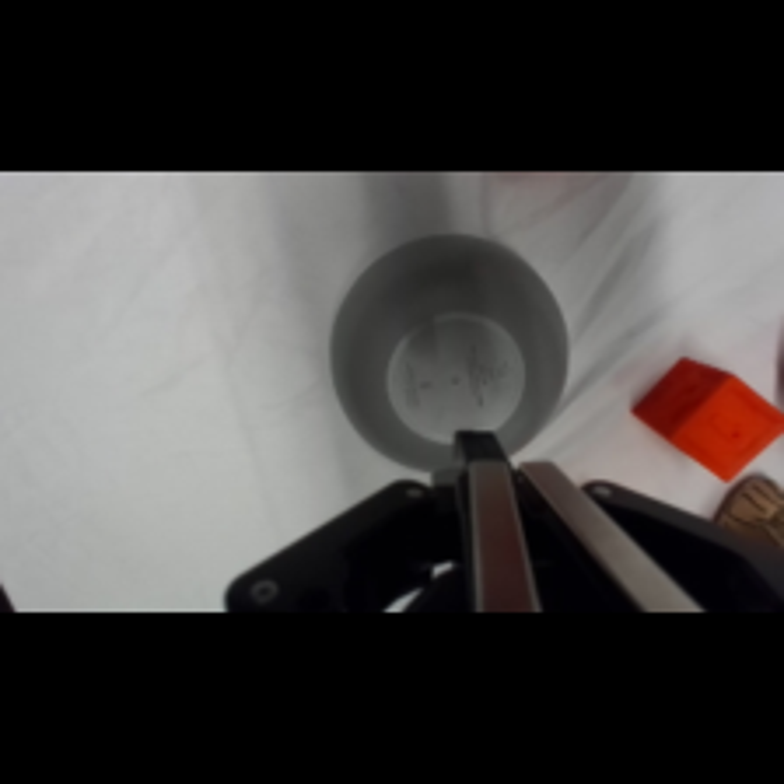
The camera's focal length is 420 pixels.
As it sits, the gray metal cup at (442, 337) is 6.4 cm tall.
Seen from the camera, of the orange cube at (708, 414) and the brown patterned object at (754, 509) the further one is the brown patterned object.
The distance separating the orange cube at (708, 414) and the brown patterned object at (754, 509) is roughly 12.5 cm.
